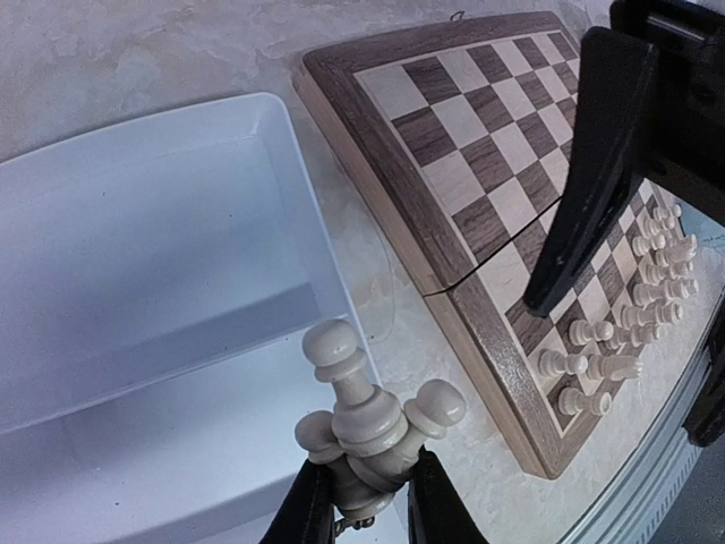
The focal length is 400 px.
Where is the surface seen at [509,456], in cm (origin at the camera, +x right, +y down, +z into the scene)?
(9.2, 11.6, 22.3)

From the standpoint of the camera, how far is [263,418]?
17.1 centimetres

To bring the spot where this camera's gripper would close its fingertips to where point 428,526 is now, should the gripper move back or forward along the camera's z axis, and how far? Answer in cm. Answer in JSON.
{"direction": "back", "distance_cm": 3.3}

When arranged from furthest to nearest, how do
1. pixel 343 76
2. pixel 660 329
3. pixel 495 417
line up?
pixel 660 329 > pixel 495 417 > pixel 343 76

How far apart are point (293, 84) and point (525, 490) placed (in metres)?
0.29

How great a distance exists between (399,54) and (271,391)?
0.20 m

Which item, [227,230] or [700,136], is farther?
[227,230]

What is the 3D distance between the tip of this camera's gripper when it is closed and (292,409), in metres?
0.09

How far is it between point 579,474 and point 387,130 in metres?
0.28

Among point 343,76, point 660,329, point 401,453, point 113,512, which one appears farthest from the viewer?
point 660,329

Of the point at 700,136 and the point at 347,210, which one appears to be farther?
the point at 347,210

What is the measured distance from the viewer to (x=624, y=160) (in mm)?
86

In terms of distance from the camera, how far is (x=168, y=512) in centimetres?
14.5

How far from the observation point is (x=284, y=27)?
21.3cm

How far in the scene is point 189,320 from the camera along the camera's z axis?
0.17 m

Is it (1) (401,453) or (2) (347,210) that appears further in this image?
(2) (347,210)

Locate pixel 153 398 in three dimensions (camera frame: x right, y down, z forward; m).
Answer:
(-0.093, 0.055, 0.154)

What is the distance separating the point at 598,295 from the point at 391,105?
0.609 ft

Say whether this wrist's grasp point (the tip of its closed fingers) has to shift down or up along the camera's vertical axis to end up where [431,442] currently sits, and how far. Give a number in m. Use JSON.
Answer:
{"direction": "down", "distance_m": 0.042}

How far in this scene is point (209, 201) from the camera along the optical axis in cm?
17.9

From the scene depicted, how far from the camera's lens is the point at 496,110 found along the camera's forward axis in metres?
0.23

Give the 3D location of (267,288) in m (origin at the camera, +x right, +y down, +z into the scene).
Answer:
(-0.045, 0.007, 0.183)

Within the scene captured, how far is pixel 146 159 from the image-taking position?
16.9cm

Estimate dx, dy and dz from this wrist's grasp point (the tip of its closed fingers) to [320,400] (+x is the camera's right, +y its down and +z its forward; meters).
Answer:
(-0.022, 0.010, 0.089)

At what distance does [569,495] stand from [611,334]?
0.13 meters

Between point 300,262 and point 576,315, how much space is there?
17.3 cm

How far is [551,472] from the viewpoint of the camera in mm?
205
